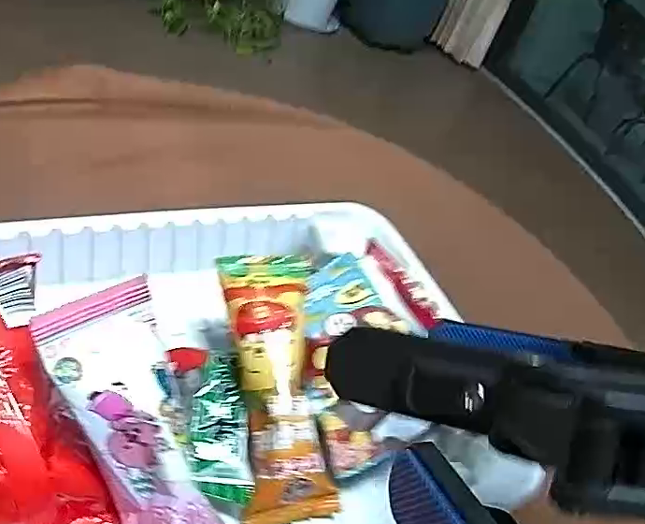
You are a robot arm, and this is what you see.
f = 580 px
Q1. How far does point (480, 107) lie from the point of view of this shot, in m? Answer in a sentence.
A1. Along the camera's viewing axis, point (480, 107) is 2.238 metres out.

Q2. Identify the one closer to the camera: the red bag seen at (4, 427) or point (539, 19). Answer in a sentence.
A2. The nearer to the camera, of the red bag seen at (4, 427) and point (539, 19), is the red bag seen at (4, 427).

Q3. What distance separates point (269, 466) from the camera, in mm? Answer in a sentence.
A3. Point (269, 466) sits 212 millimetres from the camera.

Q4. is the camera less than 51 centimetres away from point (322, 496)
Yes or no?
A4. yes

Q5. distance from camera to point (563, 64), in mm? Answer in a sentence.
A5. Looking through the camera, point (563, 64) is about 2546 millimetres away.

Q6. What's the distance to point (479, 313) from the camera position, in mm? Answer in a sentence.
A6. Point (479, 313) is at a depth of 376 millimetres.

